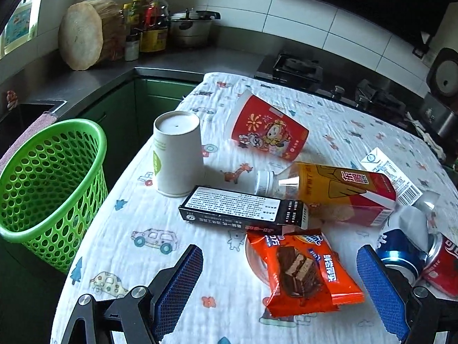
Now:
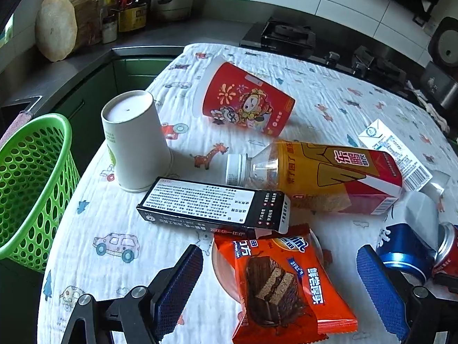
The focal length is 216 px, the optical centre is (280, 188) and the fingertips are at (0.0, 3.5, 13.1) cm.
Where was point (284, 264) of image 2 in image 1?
[305, 252]
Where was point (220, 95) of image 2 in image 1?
[249, 123]
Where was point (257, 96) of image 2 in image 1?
[278, 126]
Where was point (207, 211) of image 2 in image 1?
[243, 212]
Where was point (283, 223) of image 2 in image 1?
[304, 222]
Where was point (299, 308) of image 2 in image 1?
[317, 285]
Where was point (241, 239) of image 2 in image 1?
[271, 234]
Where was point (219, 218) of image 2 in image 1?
[254, 217]
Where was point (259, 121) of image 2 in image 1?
[279, 146]
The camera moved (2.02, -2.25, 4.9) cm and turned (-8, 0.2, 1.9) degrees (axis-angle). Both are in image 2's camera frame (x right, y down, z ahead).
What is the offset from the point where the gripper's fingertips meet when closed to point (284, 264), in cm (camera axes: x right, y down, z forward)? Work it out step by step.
In image 1: (305, 252)
Lens distortion: small
With the camera's turn undone = (305, 252) rotated by (8, -0.2, -1.9) degrees = (305, 219)
Disparity in y = 219 − 264 = -45 px
Pixels from centre = 219 − 188 = 31 px
Depth = (focal length × move down − pixels from centre × move ahead) ÷ disparity = (216 × (-2.25) − 31 × 4.9) ÷ (-45) = (-486 − 151.9) ÷ (-45) = -637.9 ÷ (-45) = 14.2 cm
Right of the camera ≈ 0.3 cm
Down from the camera ≈ 5.2 cm
From the fingertips = (right, down, depth) − fingertips = (0.3, 5.2, 14.2) − (0.0, 3.5, 13.1) = (0.3, 1.7, 1.1) cm
Would the fingertips close on that exact spot? no
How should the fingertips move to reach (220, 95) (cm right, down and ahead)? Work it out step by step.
In image 1: (249, 123)
Lens distortion: too large to triangulate
Depth by eye ≈ 22.6 cm
Right of the camera ≈ -6.9 cm
Down from the camera ≈ -10.7 cm
From the fingertips = (right, down, depth) − fingertips = (-6.9, -10.7, 22.6) − (0.0, 3.5, 13.1) = (-6.9, -14.2, 9.5) cm
Would the fingertips close on that exact spot? no
